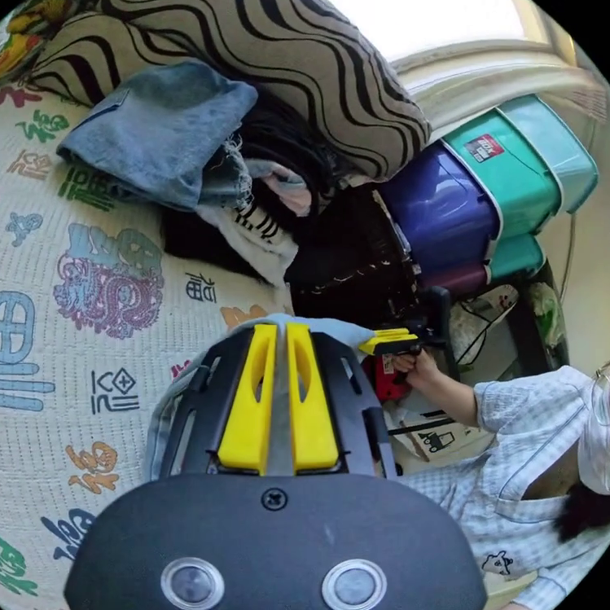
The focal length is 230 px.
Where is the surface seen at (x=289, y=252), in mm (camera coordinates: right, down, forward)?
(-32, -115, 487)

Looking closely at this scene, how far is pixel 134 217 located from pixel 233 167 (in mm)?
171

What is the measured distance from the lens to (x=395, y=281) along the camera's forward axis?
2.313ft

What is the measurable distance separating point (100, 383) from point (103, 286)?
4.69 inches

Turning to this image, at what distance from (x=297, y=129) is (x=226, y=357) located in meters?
0.444

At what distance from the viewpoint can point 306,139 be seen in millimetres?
357

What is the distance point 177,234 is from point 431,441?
1.462 meters

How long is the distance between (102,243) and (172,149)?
0.155m

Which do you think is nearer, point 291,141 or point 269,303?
point 291,141

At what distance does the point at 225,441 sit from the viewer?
0.060 m

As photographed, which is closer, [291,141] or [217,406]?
[217,406]

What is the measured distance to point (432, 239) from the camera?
0.617m

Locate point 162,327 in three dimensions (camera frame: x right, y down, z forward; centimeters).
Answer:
(-19.1, 2.9, 26.7)

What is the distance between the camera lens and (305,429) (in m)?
0.067

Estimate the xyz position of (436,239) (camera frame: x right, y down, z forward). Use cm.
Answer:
(39.7, -19.8, 61.6)

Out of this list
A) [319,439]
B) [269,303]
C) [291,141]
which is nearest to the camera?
[319,439]

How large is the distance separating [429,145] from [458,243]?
35.3 centimetres

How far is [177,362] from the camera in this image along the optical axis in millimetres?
268

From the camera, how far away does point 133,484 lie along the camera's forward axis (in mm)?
152

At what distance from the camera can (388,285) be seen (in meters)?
0.736

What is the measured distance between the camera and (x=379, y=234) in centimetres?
62.5

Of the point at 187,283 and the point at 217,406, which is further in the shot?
the point at 187,283

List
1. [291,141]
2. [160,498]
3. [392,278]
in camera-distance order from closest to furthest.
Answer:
[160,498], [291,141], [392,278]
